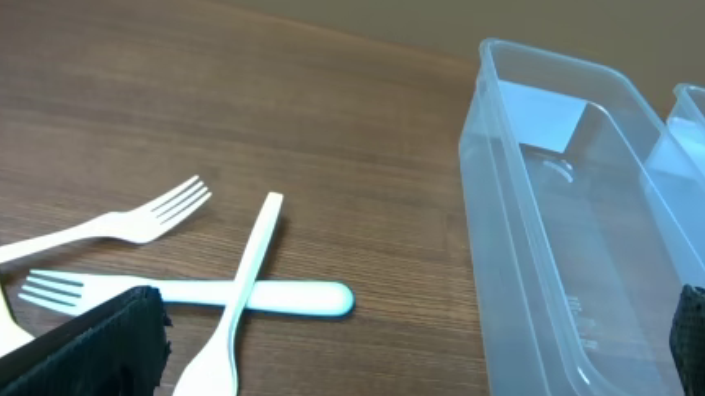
The white fork near (x=136, y=227) — how far ahead of the fingertips along the approach axis?
A. 17.2cm B. 61.9cm C. 26.4cm D. 40.4cm
A.
Looking at the gripper, is the white fork near (x=136, y=227) off to its left or its right?
A. left B. right
A.
